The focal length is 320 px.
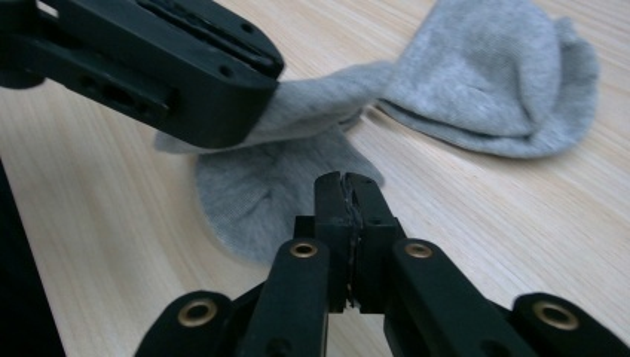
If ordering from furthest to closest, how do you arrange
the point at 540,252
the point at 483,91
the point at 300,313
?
the point at 483,91 → the point at 540,252 → the point at 300,313

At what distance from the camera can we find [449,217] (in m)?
0.13

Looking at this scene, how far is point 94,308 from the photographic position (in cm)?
12.0

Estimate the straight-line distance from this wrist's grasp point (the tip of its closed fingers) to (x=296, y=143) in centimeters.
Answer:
3.5

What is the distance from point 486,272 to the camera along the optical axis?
0.12 m

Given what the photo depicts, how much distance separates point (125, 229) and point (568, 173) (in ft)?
0.62

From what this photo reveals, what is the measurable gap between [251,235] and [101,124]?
115 millimetres

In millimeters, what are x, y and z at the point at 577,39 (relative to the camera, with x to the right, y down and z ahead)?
(112, -59, 136)

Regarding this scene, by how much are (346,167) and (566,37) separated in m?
0.11

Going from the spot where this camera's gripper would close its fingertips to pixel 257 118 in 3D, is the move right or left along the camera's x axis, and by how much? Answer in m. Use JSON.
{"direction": "left", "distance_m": 0.021}

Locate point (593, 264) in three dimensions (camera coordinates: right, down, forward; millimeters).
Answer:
(101, 31, 115)

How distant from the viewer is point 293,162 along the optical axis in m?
0.13

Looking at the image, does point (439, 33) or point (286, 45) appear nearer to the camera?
point (439, 33)

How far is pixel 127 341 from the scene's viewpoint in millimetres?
114

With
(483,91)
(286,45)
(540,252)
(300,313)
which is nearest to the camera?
(300,313)

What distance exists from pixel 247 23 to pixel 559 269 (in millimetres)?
131

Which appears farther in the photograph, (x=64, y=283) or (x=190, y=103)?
(x=64, y=283)

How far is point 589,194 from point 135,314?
182mm

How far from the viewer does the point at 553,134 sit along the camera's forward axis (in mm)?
132

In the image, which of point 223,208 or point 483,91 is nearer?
point 223,208

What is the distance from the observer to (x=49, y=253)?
132 millimetres

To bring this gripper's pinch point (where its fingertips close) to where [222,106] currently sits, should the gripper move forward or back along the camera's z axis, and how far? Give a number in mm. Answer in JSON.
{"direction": "back", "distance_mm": 49}

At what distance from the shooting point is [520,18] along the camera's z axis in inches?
5.46

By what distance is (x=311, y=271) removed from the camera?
6.1cm

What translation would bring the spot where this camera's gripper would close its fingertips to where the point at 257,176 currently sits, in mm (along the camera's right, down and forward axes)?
(-32, -7, 18)

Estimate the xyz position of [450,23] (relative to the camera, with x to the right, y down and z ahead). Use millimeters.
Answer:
(65, -74, 152)

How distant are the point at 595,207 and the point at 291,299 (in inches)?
5.32
